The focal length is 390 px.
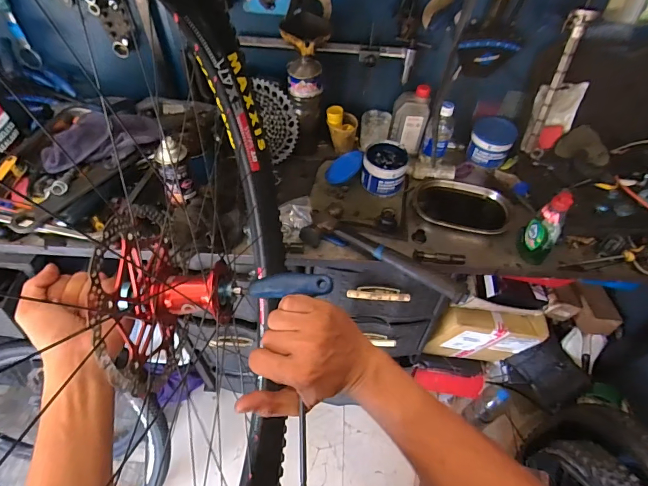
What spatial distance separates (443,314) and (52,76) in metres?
1.179

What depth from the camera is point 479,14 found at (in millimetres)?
805

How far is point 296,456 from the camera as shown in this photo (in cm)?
137.0

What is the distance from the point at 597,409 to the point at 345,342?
101.7cm

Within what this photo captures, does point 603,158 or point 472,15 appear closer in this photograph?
point 472,15

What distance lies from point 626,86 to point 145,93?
3.806ft

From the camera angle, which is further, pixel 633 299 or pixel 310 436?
pixel 310 436

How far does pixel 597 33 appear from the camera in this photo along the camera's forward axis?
2.857ft

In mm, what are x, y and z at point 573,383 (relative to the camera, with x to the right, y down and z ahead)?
(752, 423, 1183)

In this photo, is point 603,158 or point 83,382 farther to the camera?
point 603,158

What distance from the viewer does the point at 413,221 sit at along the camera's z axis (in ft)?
2.895

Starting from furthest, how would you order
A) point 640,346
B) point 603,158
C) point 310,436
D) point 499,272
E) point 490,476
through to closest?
point 310,436
point 640,346
point 603,158
point 499,272
point 490,476

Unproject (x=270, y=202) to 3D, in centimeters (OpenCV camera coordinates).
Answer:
(-9.8, -7.4, 71.9)

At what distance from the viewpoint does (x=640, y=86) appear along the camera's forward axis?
0.894m

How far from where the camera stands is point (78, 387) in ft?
1.196

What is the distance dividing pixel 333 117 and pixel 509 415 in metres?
1.293

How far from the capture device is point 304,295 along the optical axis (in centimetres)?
39.6

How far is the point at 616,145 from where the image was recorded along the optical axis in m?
0.982

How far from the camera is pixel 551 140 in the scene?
962mm

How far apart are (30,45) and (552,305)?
4.888 feet

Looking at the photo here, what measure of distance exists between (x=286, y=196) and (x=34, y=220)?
0.491 meters

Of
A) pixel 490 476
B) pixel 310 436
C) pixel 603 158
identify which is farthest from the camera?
pixel 310 436

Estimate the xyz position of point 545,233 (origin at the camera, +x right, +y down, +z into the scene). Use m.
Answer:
(0.432, -0.019, 0.763)
